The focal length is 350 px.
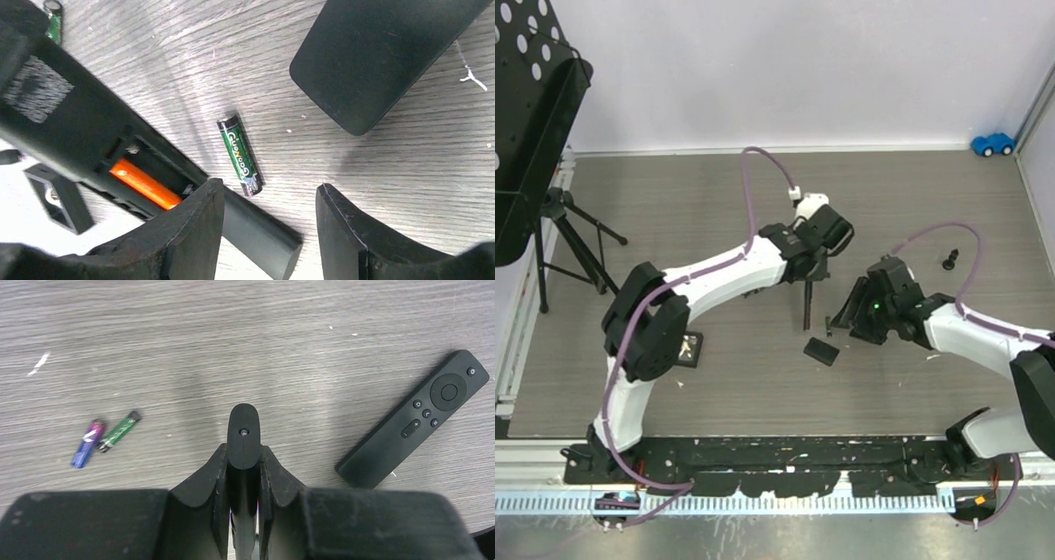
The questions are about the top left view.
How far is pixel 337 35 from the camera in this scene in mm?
112

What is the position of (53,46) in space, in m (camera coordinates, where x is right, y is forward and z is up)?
(-0.072, 0.135, 0.035)

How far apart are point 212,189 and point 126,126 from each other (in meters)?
0.058

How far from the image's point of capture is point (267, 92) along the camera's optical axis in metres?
0.156

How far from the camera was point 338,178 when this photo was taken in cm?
15.1

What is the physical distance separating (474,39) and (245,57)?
0.090 m

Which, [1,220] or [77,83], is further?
[1,220]

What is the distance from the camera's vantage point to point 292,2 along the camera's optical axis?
0.130 m

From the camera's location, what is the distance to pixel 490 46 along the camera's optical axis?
0.313 feet

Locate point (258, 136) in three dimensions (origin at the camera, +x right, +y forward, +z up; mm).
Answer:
(6, 171, 2)

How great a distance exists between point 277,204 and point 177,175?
0.179 feet

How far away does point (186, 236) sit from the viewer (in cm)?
8.6

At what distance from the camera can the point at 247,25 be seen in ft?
0.483

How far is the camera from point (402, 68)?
10.2cm

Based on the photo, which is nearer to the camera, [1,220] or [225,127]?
[225,127]

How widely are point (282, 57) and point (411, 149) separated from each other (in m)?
0.063

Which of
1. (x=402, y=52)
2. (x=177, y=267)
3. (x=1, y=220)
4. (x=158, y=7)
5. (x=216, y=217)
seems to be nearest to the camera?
(x=177, y=267)

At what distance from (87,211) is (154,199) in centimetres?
25.0

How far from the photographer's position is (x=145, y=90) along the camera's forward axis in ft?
0.707

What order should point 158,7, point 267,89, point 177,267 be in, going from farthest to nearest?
1. point 158,7
2. point 267,89
3. point 177,267

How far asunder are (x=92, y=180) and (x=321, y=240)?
0.099 meters

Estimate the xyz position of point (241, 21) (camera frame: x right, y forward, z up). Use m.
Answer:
(-0.002, 0.149, 0.050)
